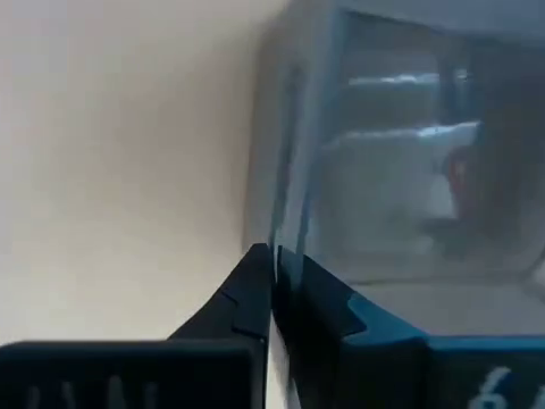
Okay, how far behind point (x=130, y=102) does point (x=471, y=328) sit? (in millimetres) Answer in JSON.

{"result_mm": 60}

How far away does point (x=287, y=125) sit from the point where this was shot? (in millimetres) Answer in JSON.

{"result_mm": 157}

closest to cam between point (x=270, y=289) and point (x=177, y=183)? Answer in JSON.

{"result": "point (x=270, y=289)"}

Point (x=105, y=306) is less than 60 millimeters from camera, true? Answer in JSON.

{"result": false}

From where this photo was taken, how far away is point (x=23, y=284)? (in millimetres) Answer in JSON.

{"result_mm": 147}

Straight-line distance, point (x=287, y=125) to point (x=130, y=102)? (in millimetres) Answer in JSON.

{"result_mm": 64}

